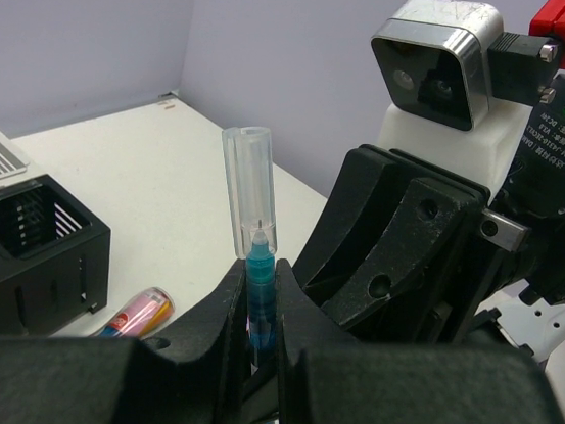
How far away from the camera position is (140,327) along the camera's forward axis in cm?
42.6

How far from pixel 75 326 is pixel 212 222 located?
25.9cm

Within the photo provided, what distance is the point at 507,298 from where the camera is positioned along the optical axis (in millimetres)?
435

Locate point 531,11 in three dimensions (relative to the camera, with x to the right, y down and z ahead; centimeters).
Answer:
(34.7, -27.8, 55.5)

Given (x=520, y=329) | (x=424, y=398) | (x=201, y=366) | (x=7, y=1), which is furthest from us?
(x=7, y=1)

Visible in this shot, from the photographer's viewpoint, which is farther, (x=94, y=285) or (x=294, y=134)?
(x=294, y=134)

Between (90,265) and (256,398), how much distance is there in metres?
0.316

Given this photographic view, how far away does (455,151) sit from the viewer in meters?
0.154

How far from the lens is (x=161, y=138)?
2.553 feet

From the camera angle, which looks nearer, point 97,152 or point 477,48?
point 477,48

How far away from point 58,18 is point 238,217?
27.66 inches

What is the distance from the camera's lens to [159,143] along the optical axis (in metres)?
0.765

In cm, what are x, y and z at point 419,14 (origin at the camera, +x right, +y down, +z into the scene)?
(4.9, -7.1, 14.3)

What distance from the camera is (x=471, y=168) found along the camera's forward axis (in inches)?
5.97

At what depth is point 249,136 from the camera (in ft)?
0.354

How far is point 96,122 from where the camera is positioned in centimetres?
75.1

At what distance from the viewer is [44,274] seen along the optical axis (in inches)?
13.98

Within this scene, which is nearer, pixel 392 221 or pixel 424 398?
pixel 424 398

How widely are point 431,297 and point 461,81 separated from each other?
79 millimetres

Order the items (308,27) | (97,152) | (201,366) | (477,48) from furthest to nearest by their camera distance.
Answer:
(308,27)
(97,152)
(477,48)
(201,366)

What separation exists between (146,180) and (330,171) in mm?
364

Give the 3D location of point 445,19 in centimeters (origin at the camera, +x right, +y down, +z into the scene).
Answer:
(5.5, -6.5, 13.5)

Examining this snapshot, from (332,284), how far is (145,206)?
0.520m
